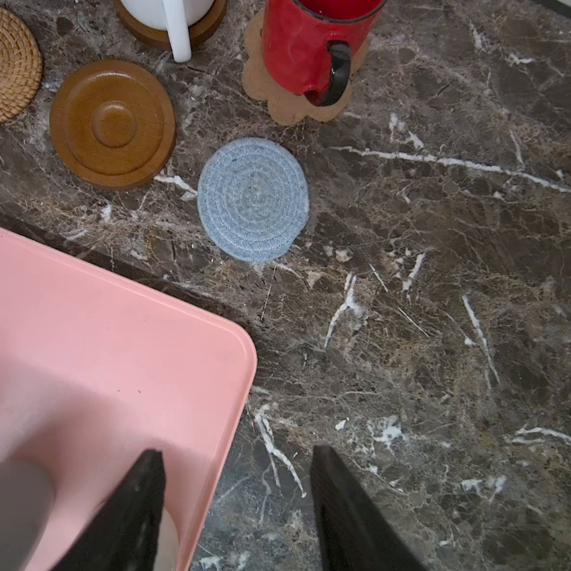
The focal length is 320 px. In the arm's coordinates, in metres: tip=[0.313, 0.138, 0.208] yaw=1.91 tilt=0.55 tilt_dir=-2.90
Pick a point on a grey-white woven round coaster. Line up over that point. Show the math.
Grey-white woven round coaster: pixel (252, 187)
Spot straight below the gripper: (223, 363)
Error right in the picture ≈ 0.028 m
Error up in the picture ≈ 0.150 m
Picture right, in the arm's axes = (cos(yaw), sin(yaw)) = (cos(1.91), sin(1.91)) = (-0.333, 0.943)
Picture up, in the arm's axes = (-sin(yaw), cos(yaw)) = (-0.943, -0.333)
Move = error right × picture right + error up × picture up = 0.028 × (-0.333, 0.943) + 0.150 × (-0.943, -0.333) = (-0.151, -0.024) m
Target = tip + move = (0.313, 0.138) + (-0.151, -0.024) = (0.162, 0.114) m
Distance to move = √((-0.151)² + (-0.024)²) = 0.153 m
Lined up before moving (within 0.02 m)? 0.153 ≥ 0.02, so no
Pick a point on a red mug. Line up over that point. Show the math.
Red mug: pixel (312, 36)
Spot straight below the gripper: (223, 363)
Error right in the picture ≈ 0.063 m
Error up in the picture ≈ 0.228 m
Picture right, in the arm's axes = (cos(yaw), sin(yaw)) = (cos(1.91), sin(1.91)) = (-0.333, 0.943)
Picture up, in the arm's axes = (-sin(yaw), cos(yaw)) = (-0.943, -0.333)
Move = error right × picture right + error up × picture up = 0.063 × (-0.333, 0.943) + 0.228 × (-0.943, -0.333) = (-0.236, -0.017) m
Target = tip + move = (0.313, 0.138) + (-0.236, -0.017) = (0.077, 0.121) m
Distance to move = √((-0.236)² + (-0.017)²) = 0.237 m
Lined up before moving (within 0.02 m)? 0.237 ≥ 0.02, so no
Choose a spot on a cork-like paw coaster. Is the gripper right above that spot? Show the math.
Cork-like paw coaster: pixel (290, 108)
Spot straight below the gripper: (223, 363)
Error right in the picture ≈ 0.064 m
Error up in the picture ≈ 0.222 m
Picture right, in the arm's axes = (cos(yaw), sin(yaw)) = (cos(1.91), sin(1.91)) = (-0.333, 0.943)
Picture up, in the arm's axes = (-sin(yaw), cos(yaw)) = (-0.943, -0.333)
Move = error right × picture right + error up × picture up = 0.064 × (-0.333, 0.943) + 0.222 × (-0.943, -0.333) = (-0.231, -0.014) m
Target = tip + move = (0.313, 0.138) + (-0.231, -0.014) = (0.082, 0.124) m
Distance to move = √((-0.231)² + (-0.014)²) = 0.231 m
Lined up (within 0.02 m)? 0.231 ≥ 0.02, so no
